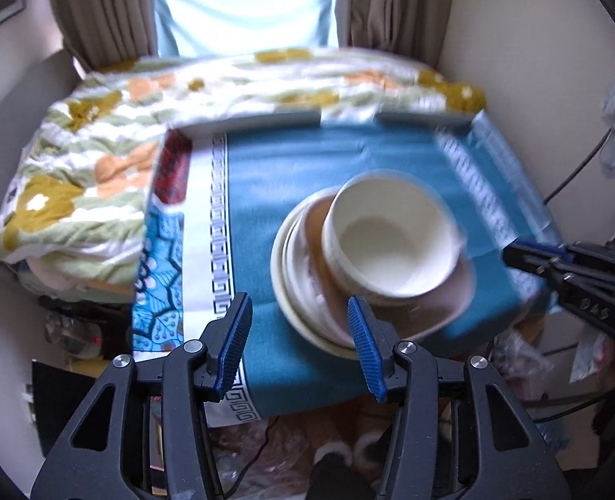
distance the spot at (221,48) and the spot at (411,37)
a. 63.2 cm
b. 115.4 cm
b
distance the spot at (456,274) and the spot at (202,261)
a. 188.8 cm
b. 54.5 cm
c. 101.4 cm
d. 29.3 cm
d
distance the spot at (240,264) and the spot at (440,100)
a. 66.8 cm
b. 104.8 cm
b
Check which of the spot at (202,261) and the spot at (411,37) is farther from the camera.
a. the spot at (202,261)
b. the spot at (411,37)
b
